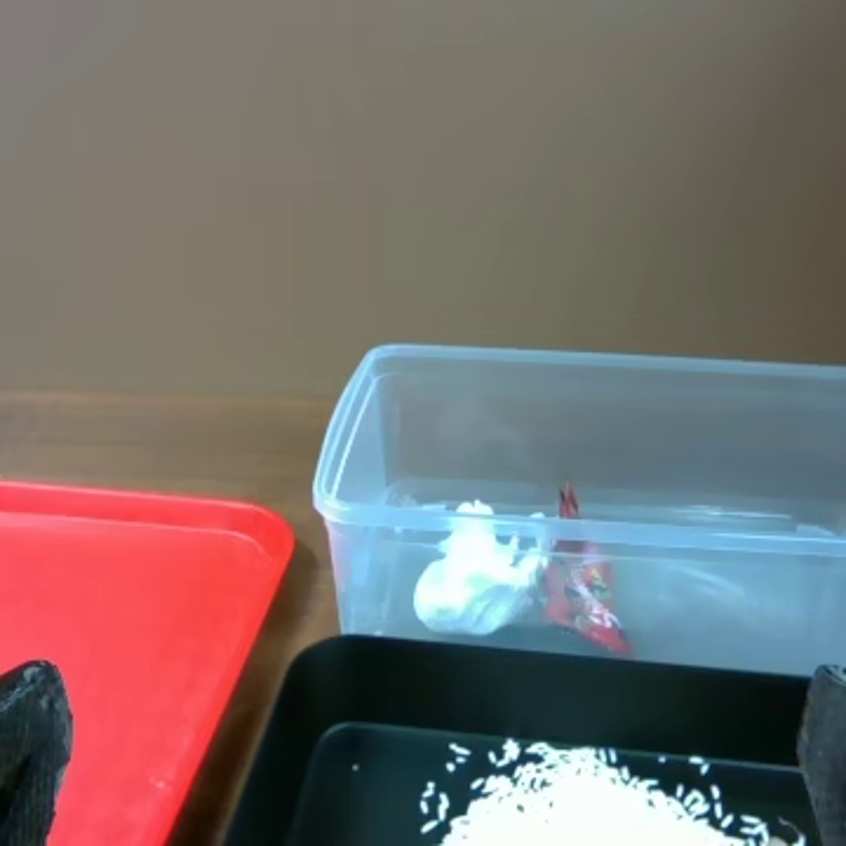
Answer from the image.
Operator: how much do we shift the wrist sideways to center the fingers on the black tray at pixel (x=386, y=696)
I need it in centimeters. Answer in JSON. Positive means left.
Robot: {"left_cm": 2.1}
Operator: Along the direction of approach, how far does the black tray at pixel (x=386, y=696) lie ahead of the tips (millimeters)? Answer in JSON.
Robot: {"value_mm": 173}
